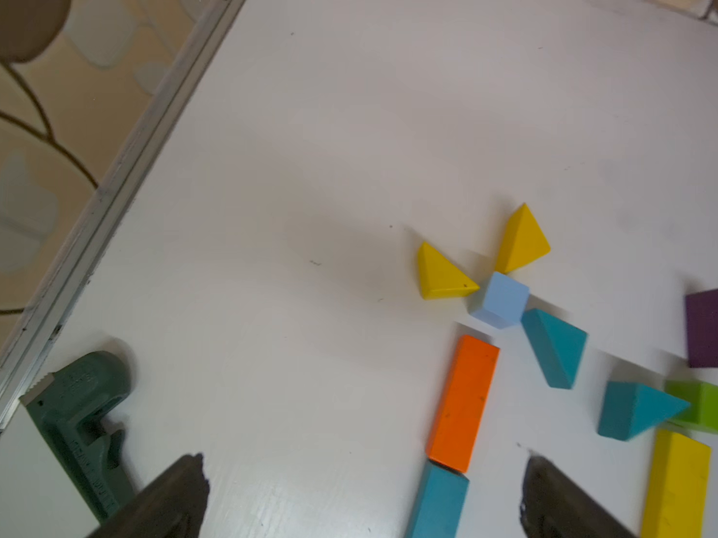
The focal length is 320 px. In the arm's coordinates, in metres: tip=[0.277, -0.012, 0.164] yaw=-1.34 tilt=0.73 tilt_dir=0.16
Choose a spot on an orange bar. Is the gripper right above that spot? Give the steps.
Orange bar: at (450, 444)
Going straight down, the gripper lands at: (351, 416)
Error right in the picture ≈ 0.070 m
Error up in the picture ≈ -0.017 m
Picture right, in the arm's axes = (cos(yaw), sin(yaw)) = (cos(-1.34), sin(-1.34)) = (0.229, -0.973)
Picture up, in the arm's axes = (-sin(yaw), cos(yaw)) = (0.973, 0.229)
Move = error right × picture right + error up × picture up = 0.070 × (0.229, -0.973) + (-0.017) × (0.973, 0.229) = (-0.001, -0.072) m
New position = tip + move = (0.277, -0.012) + (-0.001, -0.072) = (0.276, -0.084) m
Length of the move = √((-0.001)² + (-0.072)²) = 0.072 m
Lined up (within 0.02 m)? 0.072 ≥ 0.02, so no
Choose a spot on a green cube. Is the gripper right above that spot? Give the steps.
Green cube: at (715, 412)
Going straight down, the gripper lands at: (351, 416)
Error right in the picture ≈ 0.256 m
Error up in the picture ≈ 0.004 m
Picture right, in the arm's axes = (cos(yaw), sin(yaw)) = (cos(-1.34), sin(-1.34)) = (0.229, -0.973)
Picture up, in the arm's axes = (-sin(yaw), cos(yaw)) = (0.973, 0.229)
Move = error right × picture right + error up × picture up = 0.256 × (0.229, -0.973) + 0.004 × (0.973, 0.229) = (0.063, -0.248) m
New position = tip + move = (0.277, -0.012) + (0.063, -0.248) = (0.340, -0.260) m
Length of the move = √(0.063² + (-0.248)²) = 0.256 m
Lined up (within 0.02 m)? 0.256 ≥ 0.02, so no
